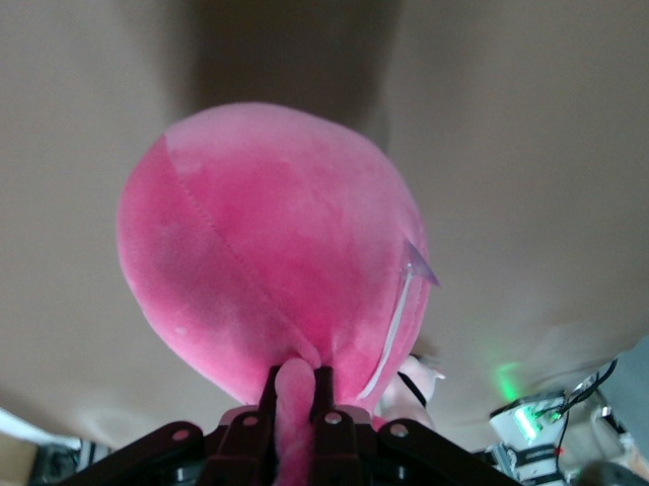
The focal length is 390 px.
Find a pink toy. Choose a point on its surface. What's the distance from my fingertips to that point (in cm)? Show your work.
Where the fingertips would meet: at (301, 387), depth: about 16.4 cm
Pink toy: at (271, 240), depth: about 16.4 cm
Forward = object depth - fingertip depth = 16.4 - 16.4 = 0.0 cm
Right of the fingertips: about -1.2 cm
Down from the fingertips: about -6.1 cm
Total distance = sqrt(forward^2 + right^2 + down^2) = sqrt(0.0^2 + (-1.2)^2 + (-6.1)^2) = 6.2 cm
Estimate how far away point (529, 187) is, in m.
0.41
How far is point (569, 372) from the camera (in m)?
1.03
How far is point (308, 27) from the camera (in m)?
0.24
